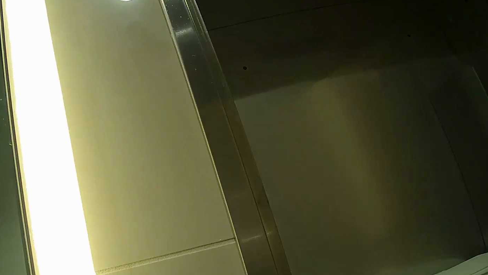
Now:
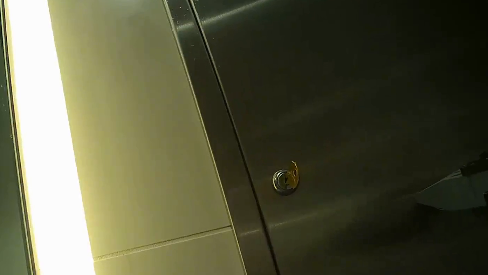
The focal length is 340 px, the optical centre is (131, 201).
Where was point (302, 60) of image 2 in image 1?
[304, 68]
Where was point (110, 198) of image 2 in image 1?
[111, 210]
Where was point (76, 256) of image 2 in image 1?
[77, 269]
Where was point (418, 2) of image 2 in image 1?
[419, 7]
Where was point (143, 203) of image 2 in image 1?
[145, 214]
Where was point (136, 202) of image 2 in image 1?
[138, 214]
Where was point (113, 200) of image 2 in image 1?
[114, 212]
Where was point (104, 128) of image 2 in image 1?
[104, 139]
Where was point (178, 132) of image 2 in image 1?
[179, 142]
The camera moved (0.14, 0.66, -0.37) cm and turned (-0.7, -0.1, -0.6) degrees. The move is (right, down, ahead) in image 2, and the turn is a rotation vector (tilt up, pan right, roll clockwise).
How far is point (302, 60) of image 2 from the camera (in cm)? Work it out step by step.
Match in image 1: (304, 68)
Lens distortion: too large to triangulate
Depth ~ 30.7 cm
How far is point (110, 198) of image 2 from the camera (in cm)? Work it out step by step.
Match in image 1: (111, 210)
Lens distortion: small
With the camera's turn undone = (111, 210) rotated by (0.7, 0.1, 0.6) degrees = (112, 206)
Shift in y = 206 - 198 = 8 px, too small to triangulate
Depth ~ 30.2 cm
